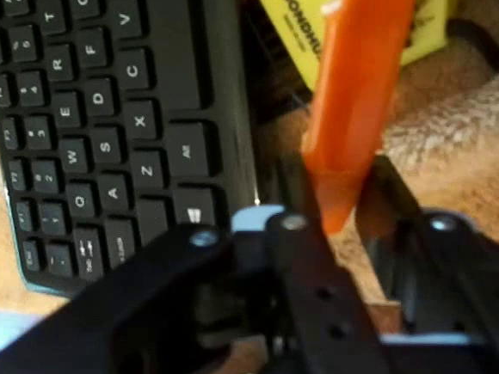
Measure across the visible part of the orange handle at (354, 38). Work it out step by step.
Physical size ≈ 1.6 cm
Edges: (325, 32), (402, 49)
Apparent size = √((402 - 325)² + (49 - 32)²) = 79 px
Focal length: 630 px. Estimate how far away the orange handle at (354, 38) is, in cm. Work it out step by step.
Distance = focal length · physical size / apparent size = 630 · 1.6 / 79 = 12.8 cm
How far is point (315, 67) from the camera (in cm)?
20.8
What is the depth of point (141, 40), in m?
0.221
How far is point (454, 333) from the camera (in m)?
0.103
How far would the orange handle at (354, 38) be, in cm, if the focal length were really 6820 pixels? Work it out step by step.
Distance = focal length · physical size / apparent size = 6820 · 1.6 / 79 = 138.1 cm
